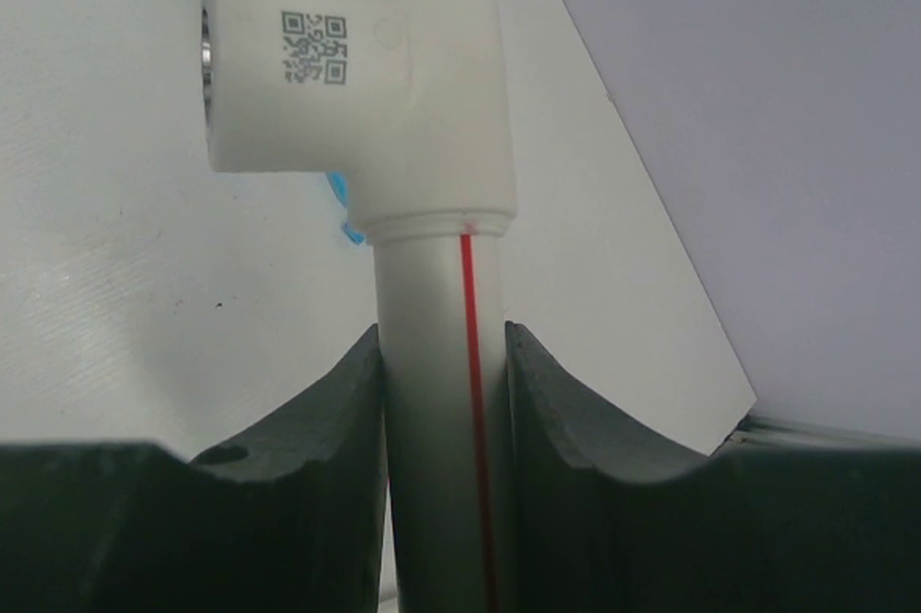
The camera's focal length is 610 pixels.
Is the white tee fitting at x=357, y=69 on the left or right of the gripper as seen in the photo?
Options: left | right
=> left
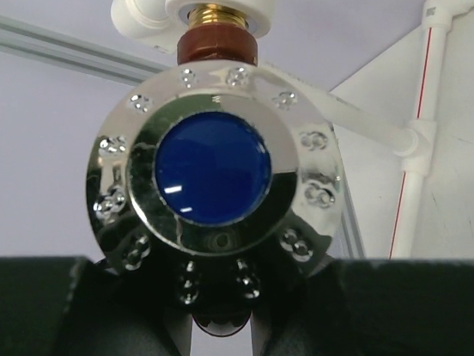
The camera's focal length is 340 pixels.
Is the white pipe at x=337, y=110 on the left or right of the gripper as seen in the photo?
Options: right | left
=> right
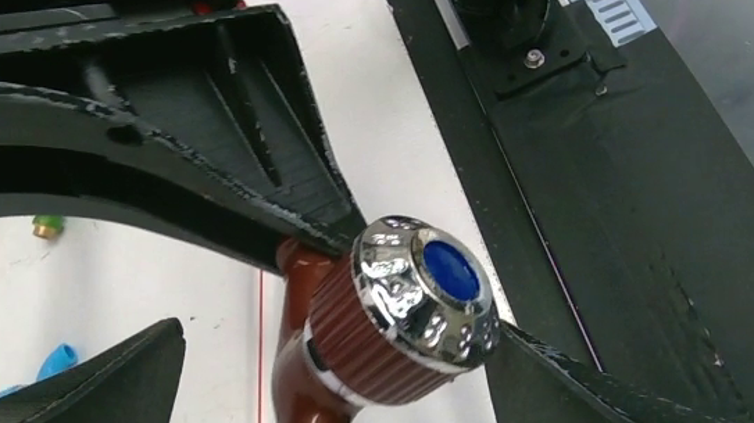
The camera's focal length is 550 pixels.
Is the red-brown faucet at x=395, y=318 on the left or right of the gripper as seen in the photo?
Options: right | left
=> right
